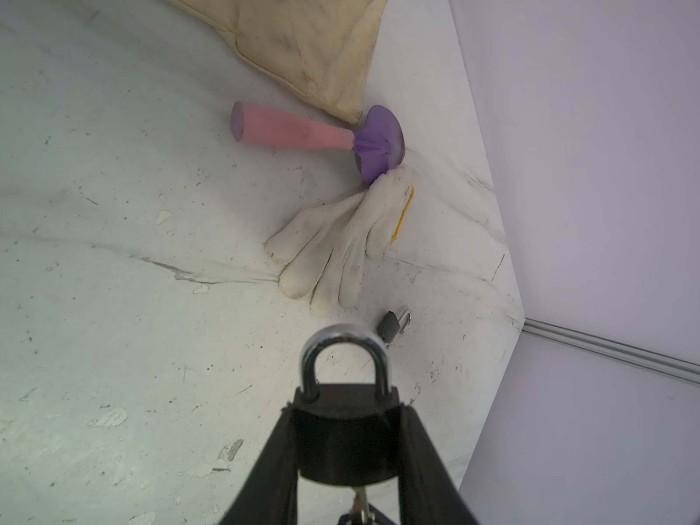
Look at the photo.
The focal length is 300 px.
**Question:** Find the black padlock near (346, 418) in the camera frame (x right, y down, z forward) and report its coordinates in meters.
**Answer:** (-0.001, 0.041, 0.081)

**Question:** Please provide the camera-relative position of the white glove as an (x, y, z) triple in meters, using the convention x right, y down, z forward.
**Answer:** (-0.017, -0.022, 0.285)

